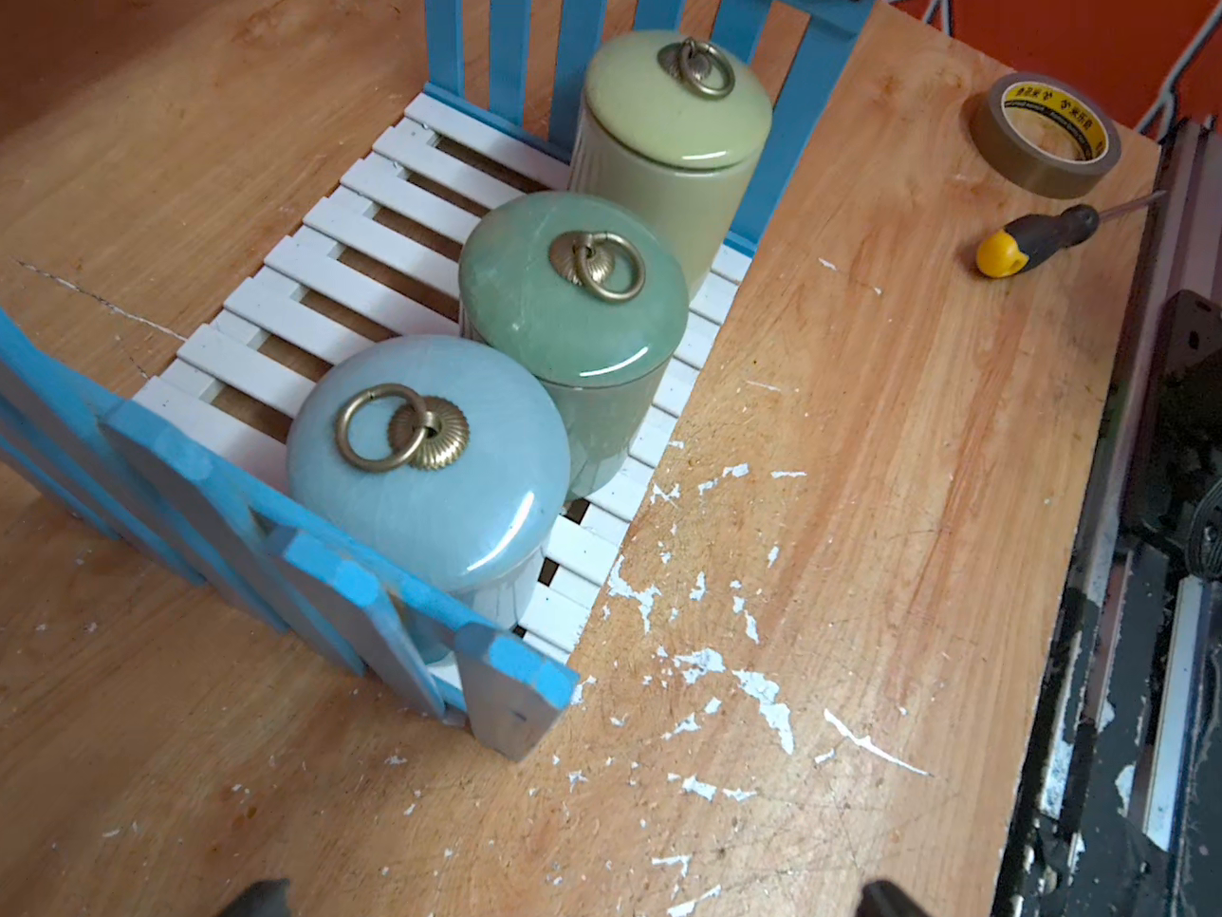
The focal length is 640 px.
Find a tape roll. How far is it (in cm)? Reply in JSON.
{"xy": [1057, 113], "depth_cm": 48.2}
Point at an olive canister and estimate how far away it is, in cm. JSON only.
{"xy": [677, 102], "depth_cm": 24.6}
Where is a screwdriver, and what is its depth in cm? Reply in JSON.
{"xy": [1025, 244], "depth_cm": 38.8}
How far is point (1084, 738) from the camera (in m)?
0.301
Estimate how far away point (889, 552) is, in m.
0.319
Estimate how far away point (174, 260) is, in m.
0.318
